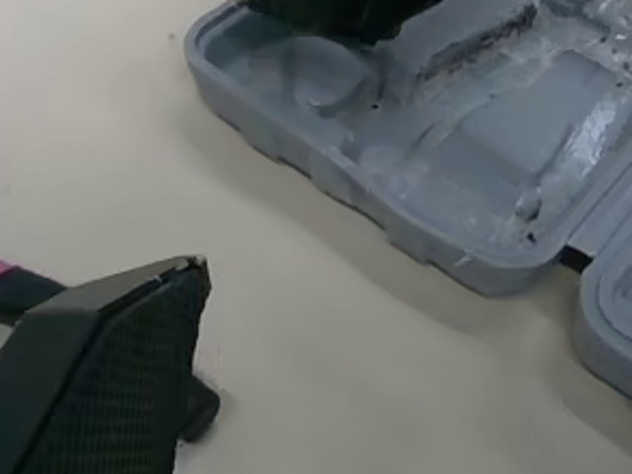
If you measured straight from the surface at x=382, y=373 to the tool case near x=451, y=156 with a ruler, what would you get?
0.066 metres
Measure the straight-line distance from the surface at x=234, y=345 to the surface at x=132, y=151.
0.068 metres
Is the tool case near x=451, y=156 nearer than 0.1 metres to the camera or not?
no
What is the depth value of the surface at x=451, y=440?
0.192 metres
distance from camera to the surface at x=309, y=296?
0.214 metres
